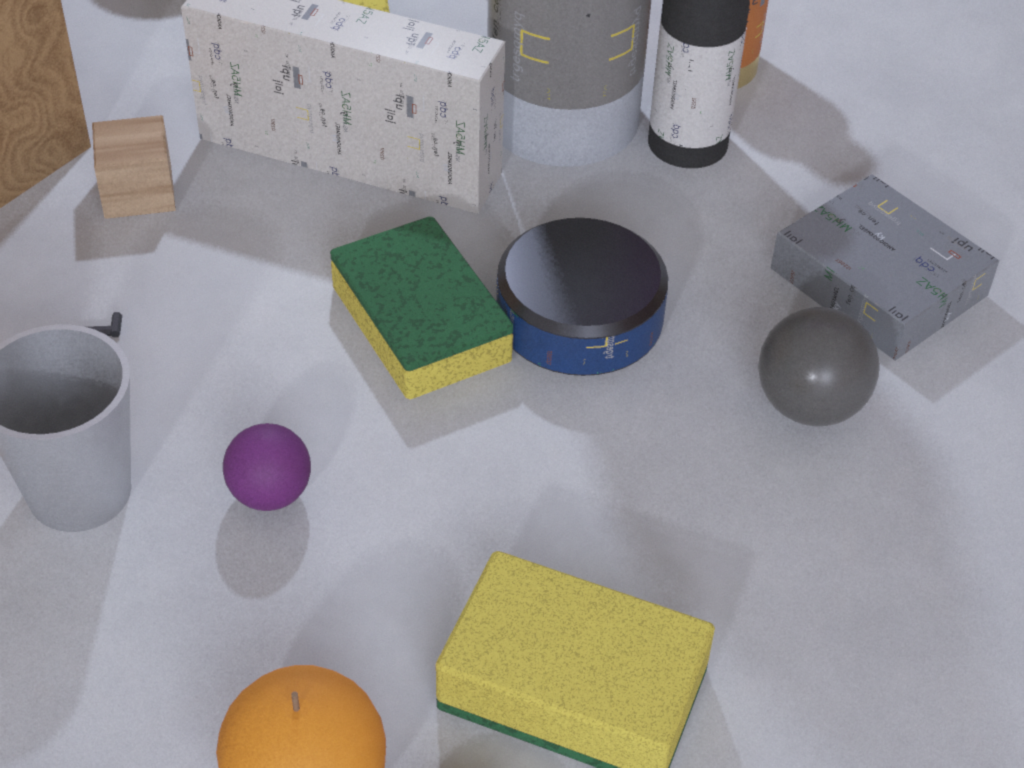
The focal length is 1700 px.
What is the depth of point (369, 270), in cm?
84.6
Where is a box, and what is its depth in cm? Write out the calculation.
Pixel: (884, 264)
Opposite edges: (813, 210), (956, 317)
Size in pixels = √((956 − 813)² + (317 − 210)²) = 179 px
Physical size ≈ 9.2 cm
Distance from the camera = focal length × physical size / size in pixels = 1700 × 9.2 / 179 = 87.4 cm
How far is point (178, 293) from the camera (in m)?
0.870
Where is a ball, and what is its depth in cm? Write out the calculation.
Pixel: (266, 467)
Opposite edges: (223, 467), (310, 467)
Size in pixels = 310 − 223 = 87 px
Physical size ≈ 3.8 cm
Distance from the camera = focal length × physical size / size in pixels = 1700 × 3.8 / 87 = 74.3 cm
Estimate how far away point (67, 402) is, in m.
0.773
